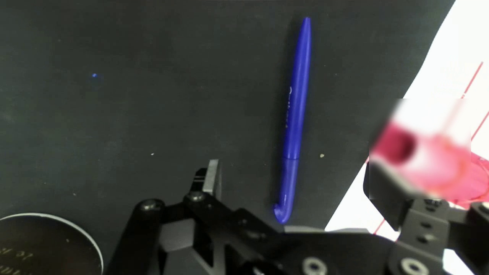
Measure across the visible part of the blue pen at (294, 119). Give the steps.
Actual size ≈ 13.9 cm
Edges: (281, 223), (308, 17)
Size in the image = √((308 - 281)² + (223 - 17)²) = 208 px
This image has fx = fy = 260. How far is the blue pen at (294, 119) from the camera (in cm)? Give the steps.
Distance = focal length · actual size / size in the image = 260 · 13.9 / 208 = 17.4 cm
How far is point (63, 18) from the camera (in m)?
0.146
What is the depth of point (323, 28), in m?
0.164
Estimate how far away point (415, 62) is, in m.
0.178
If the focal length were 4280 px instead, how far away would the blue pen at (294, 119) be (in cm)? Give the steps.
Distance = focal length · actual size / size in the image = 4280 · 13.9 / 208 = 286.0 cm
